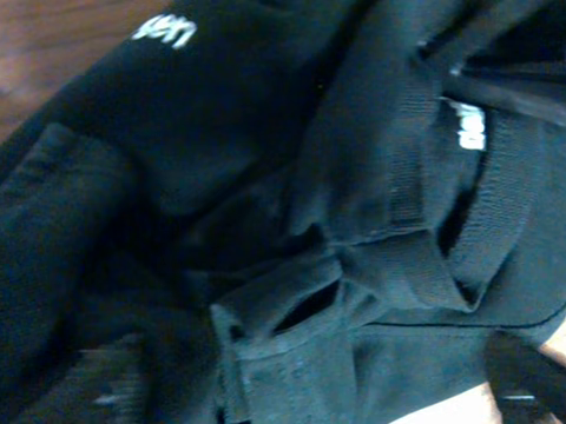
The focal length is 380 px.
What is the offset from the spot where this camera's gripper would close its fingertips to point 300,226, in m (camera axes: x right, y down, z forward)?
(-0.001, -0.029, 0.040)

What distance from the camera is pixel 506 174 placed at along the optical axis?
13.4cm

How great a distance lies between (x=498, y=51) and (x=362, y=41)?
5.1cm

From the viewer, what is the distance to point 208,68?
0.130 metres

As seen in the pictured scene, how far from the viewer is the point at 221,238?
0.467 ft

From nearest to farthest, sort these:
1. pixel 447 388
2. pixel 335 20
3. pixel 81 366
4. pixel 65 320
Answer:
1. pixel 81 366
2. pixel 65 320
3. pixel 335 20
4. pixel 447 388

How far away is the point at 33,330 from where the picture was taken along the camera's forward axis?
4.03 inches

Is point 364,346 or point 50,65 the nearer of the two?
point 50,65

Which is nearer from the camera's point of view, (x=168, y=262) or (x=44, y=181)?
(x=44, y=181)

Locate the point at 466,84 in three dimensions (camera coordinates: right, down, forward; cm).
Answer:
(6.7, -4.7, 13.4)

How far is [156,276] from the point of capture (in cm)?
13.7

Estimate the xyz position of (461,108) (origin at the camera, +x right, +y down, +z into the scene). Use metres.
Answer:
(0.066, -0.038, 0.135)

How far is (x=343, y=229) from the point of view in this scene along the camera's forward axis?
13.3 centimetres

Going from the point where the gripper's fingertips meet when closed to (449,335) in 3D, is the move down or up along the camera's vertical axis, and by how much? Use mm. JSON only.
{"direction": "down", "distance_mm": 24}

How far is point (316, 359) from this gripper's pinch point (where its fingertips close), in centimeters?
4.5

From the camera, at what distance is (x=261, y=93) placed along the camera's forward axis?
0.140m

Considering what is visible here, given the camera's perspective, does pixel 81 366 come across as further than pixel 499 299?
No

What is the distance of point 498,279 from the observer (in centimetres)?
14.7

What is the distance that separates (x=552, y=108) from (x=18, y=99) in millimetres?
191

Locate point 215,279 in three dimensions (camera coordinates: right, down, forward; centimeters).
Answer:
(-2.3, 2.4, 13.6)

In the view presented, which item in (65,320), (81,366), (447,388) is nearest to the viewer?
(81,366)

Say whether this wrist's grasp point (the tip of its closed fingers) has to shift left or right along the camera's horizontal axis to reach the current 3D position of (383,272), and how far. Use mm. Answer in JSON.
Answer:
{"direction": "right", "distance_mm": 29}

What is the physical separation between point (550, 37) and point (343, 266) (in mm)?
108

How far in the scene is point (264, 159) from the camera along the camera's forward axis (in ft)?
0.479

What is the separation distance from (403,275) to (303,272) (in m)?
0.035

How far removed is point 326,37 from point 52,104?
9.5 centimetres

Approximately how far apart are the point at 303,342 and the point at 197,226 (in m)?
0.057
